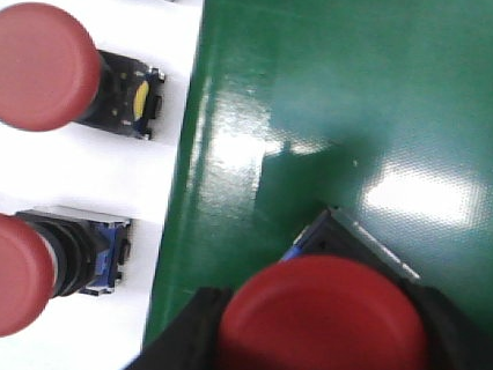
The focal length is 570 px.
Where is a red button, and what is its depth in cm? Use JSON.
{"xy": [324, 354], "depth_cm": 9.9}
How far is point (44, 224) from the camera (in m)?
0.198
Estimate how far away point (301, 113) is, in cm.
17.2
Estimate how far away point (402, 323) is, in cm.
10.1
